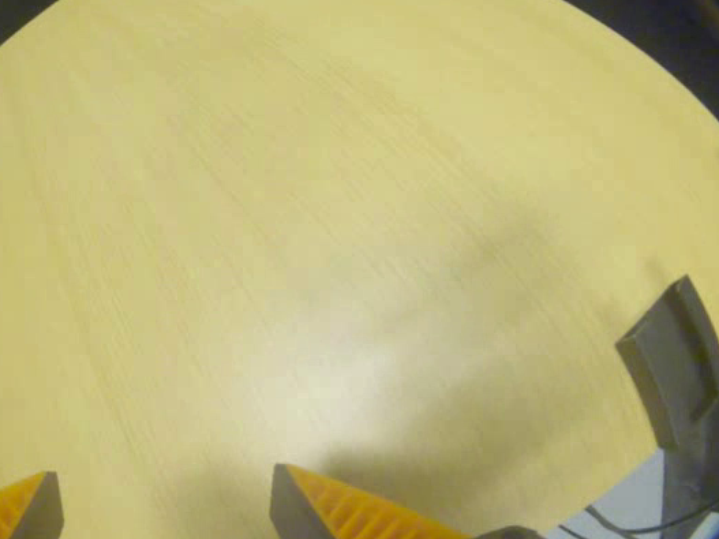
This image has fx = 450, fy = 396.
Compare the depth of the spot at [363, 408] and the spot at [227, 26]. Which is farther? the spot at [227, 26]
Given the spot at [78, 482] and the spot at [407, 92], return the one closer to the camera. the spot at [78, 482]
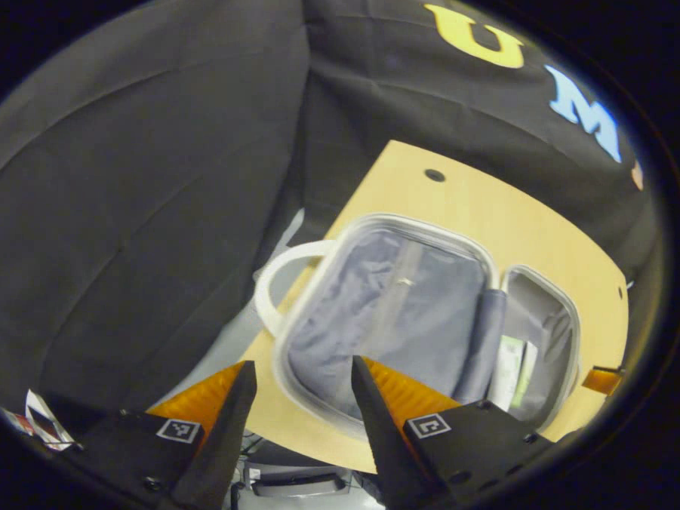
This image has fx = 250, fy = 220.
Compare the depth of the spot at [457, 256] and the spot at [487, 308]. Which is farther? the spot at [457, 256]
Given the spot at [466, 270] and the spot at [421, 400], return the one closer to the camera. the spot at [421, 400]
